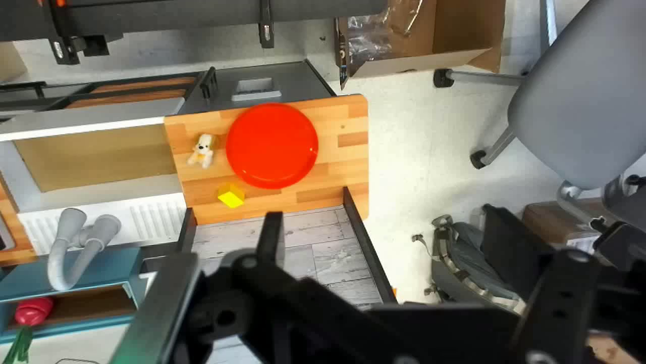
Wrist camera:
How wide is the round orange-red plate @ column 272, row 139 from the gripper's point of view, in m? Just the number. 0.177
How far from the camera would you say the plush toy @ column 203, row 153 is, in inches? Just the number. 27.6
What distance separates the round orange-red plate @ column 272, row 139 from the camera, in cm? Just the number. 73.3
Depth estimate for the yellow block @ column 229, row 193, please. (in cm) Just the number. 71.2
